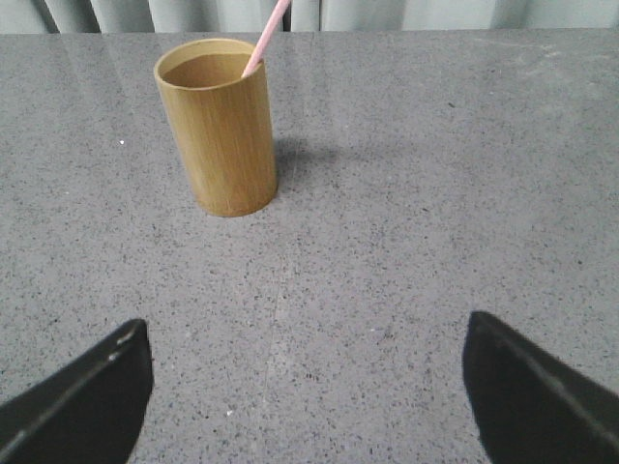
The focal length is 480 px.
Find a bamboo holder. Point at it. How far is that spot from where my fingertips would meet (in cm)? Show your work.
Where the fingertips would meet: at (318, 351), depth ≈ 11.7 cm
Bamboo holder: at (218, 111), depth ≈ 34.6 cm
Forward = object depth − fingertip depth = 34.6 − 11.7 = 22.9 cm
Right of the fingertips ≈ -6.7 cm
Down from the fingertips ≈ -11.1 cm
Distance = √(forward² + right² + down²) = √(22.9² + (-6.7)² + (-11.1)²) = 26.3 cm
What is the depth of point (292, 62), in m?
0.62
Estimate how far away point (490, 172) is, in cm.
45.6
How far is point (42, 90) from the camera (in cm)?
59.7
